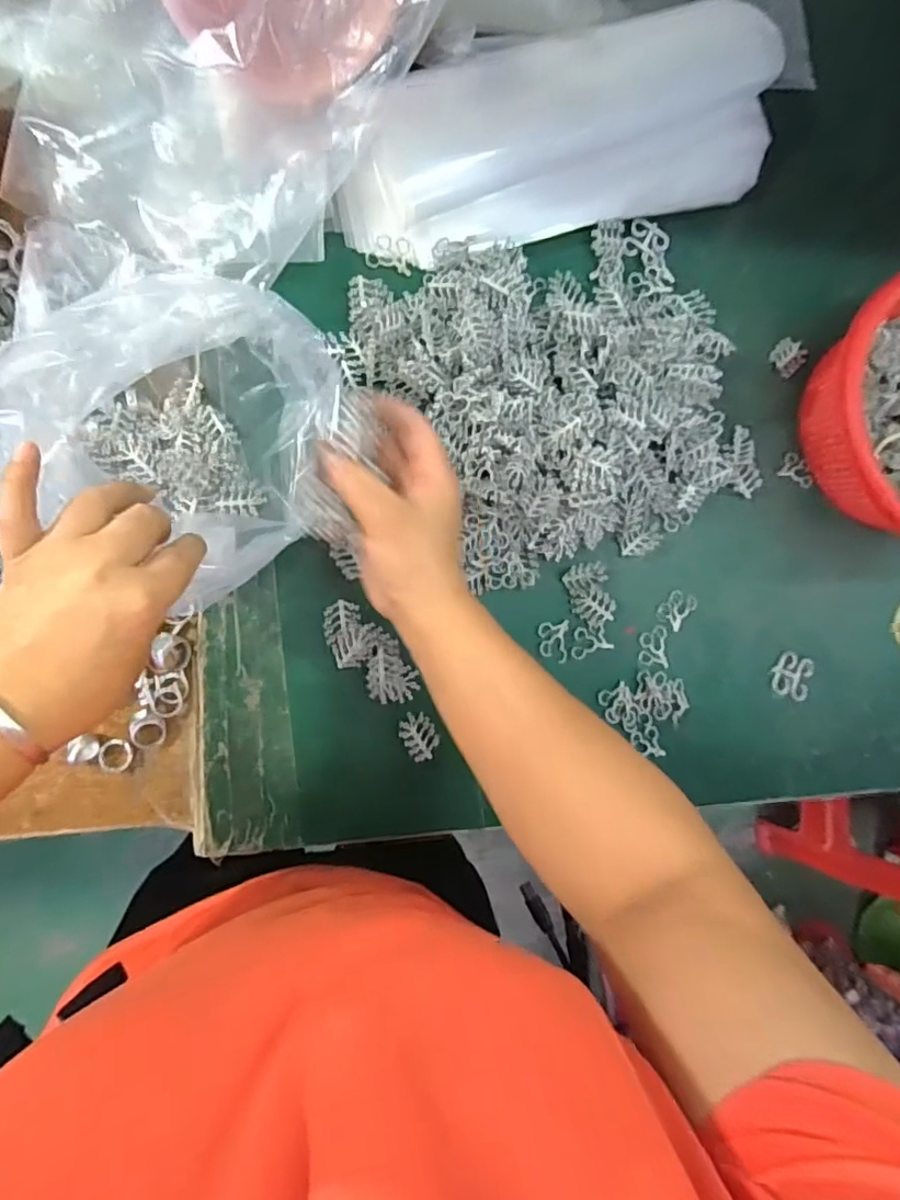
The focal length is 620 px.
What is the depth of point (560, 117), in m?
0.450
